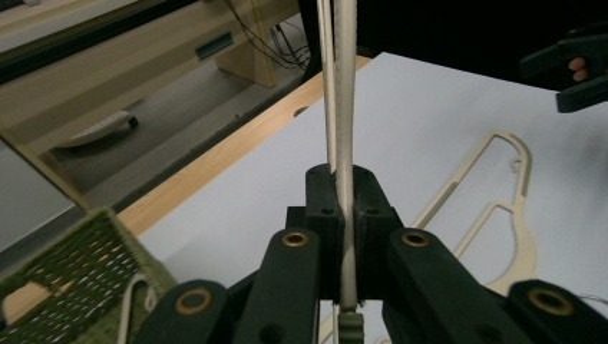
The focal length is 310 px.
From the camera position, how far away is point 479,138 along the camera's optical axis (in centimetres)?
47.3

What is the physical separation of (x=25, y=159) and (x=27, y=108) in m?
0.19

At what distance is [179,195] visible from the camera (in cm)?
51.7

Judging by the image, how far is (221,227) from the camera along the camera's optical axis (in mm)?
433

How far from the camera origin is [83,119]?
49.61 inches

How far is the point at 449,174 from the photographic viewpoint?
435 millimetres

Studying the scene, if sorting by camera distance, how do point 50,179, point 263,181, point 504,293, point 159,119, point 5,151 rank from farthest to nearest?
point 159,119 > point 50,179 > point 5,151 > point 263,181 > point 504,293

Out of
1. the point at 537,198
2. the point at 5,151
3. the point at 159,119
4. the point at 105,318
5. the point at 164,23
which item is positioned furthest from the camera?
the point at 159,119

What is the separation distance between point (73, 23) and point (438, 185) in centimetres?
130.3

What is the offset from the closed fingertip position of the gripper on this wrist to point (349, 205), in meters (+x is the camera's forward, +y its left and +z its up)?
(-0.024, -0.003, -0.002)

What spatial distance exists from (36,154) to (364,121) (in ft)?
4.30

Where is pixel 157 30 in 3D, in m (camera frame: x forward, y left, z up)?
(1.333, 0.636, 0.610)

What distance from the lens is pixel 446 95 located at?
22.02 inches

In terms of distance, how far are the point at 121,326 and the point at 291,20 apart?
6.516 feet

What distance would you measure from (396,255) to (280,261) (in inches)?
1.02

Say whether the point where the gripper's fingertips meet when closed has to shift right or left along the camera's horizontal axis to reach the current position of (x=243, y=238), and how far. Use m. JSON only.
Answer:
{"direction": "left", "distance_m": 0.091}

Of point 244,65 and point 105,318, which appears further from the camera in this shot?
point 244,65

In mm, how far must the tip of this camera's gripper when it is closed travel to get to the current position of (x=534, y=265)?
332

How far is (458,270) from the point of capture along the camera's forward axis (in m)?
0.06

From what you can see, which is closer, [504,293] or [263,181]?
[504,293]

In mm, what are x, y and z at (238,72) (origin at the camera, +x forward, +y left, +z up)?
(2029, 429, 651)

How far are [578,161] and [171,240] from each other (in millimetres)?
562

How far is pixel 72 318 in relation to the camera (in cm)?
34.5

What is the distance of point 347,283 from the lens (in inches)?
3.26

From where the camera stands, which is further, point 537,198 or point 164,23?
point 164,23

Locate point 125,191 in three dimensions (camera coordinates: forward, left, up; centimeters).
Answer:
(144.2, 83.4, -9.0)

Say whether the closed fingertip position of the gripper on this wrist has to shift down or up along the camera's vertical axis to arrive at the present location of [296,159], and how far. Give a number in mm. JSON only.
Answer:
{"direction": "up", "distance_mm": 27}
